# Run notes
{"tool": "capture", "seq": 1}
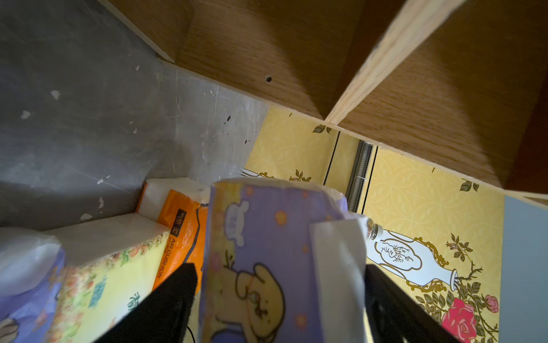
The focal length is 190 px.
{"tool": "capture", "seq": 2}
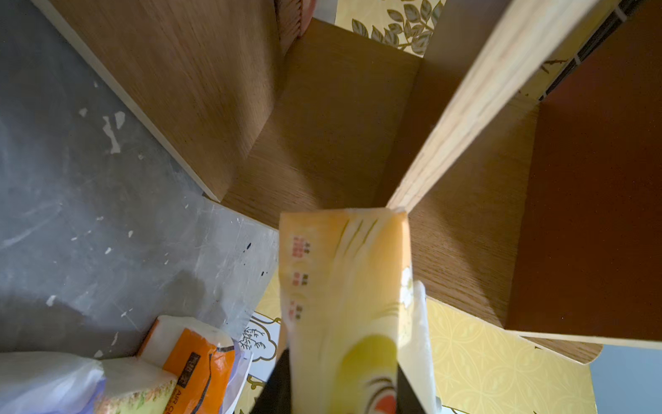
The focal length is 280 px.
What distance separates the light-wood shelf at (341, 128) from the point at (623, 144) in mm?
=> about 234 millimetres
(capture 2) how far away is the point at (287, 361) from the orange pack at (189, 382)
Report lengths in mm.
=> about 239 millimetres
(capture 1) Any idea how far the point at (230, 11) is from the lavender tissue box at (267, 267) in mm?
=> about 194 millimetres
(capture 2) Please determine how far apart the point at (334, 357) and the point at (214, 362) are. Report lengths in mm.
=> about 264 millimetres
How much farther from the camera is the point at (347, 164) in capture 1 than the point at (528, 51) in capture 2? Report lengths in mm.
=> 674 millimetres
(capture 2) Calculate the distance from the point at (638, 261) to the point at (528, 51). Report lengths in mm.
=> about 193 millimetres
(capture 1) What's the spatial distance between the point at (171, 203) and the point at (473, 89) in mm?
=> about 295 millimetres
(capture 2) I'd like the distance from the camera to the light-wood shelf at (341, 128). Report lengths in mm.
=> about 314 millimetres
